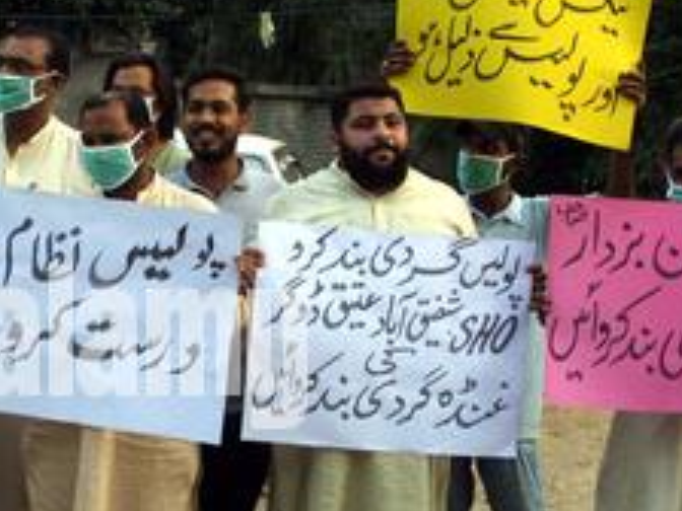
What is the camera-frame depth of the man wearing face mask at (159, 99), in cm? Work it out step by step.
Edge pixels: (117, 56), (188, 159)
Physical size parallel to the image plane ~ 39.4 cm
Size in pixels = sqrt((188 - 117)**2 + (159 - 56)**2) = 125 px
Focal length ~ 1550 px
Depth = focal length * physical size / size in pixels = 1550 * 39.4 / 125 = 488.6 cm
